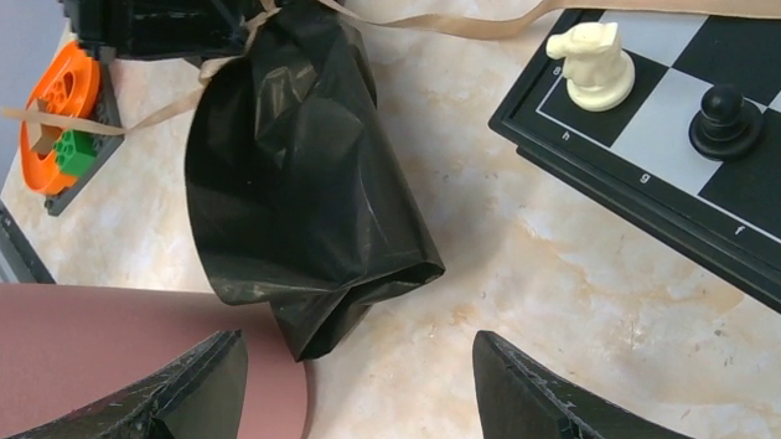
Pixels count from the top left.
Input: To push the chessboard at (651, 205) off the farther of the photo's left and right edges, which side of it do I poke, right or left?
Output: Right
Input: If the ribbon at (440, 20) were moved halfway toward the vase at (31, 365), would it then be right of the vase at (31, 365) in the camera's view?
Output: Yes
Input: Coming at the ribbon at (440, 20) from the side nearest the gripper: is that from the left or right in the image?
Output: Left
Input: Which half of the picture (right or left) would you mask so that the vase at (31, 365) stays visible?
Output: Right
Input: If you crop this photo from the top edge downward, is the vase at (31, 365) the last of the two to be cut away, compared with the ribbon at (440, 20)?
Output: Yes
